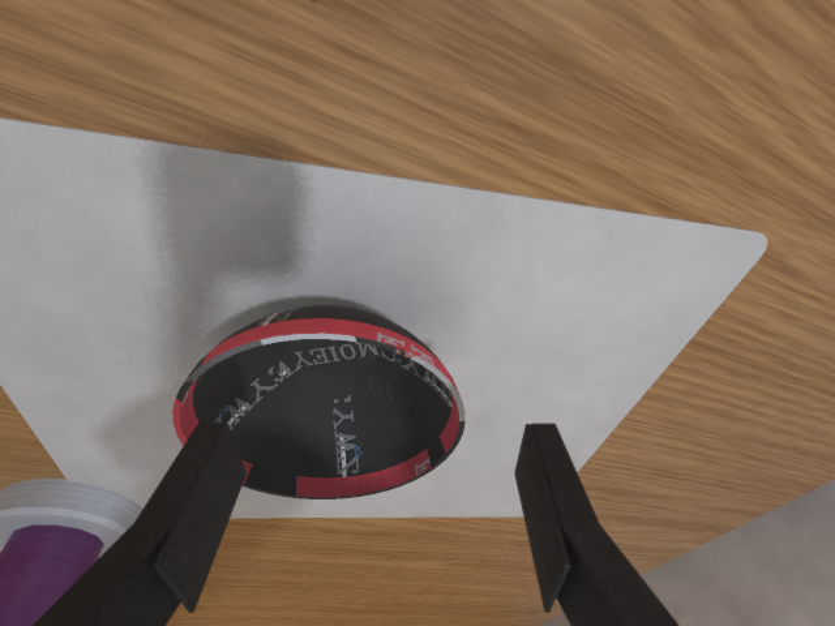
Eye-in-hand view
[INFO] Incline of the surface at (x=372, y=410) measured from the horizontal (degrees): 48
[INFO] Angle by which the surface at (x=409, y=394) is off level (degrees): 50
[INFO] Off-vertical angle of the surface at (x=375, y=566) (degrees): 90
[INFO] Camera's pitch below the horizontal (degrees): 49
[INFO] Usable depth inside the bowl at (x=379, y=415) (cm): 4.9
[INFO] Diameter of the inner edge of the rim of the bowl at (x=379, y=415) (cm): 10.9
